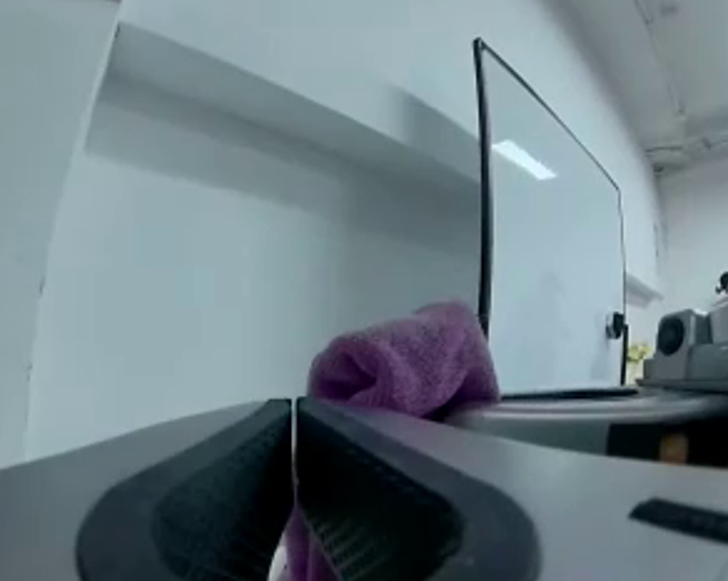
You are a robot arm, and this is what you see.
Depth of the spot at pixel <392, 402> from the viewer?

12.2 cm

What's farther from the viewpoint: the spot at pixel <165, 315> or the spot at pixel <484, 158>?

the spot at pixel <484, 158>

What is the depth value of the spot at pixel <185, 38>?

40.9 cm

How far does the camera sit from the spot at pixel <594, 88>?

214.6 cm

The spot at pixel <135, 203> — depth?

51.8 cm

